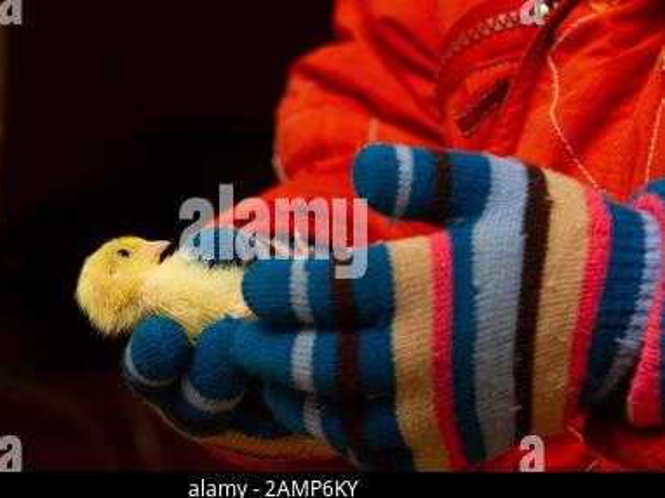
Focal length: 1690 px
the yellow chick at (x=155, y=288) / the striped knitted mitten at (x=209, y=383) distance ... 5 centimetres
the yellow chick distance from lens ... 69 centimetres
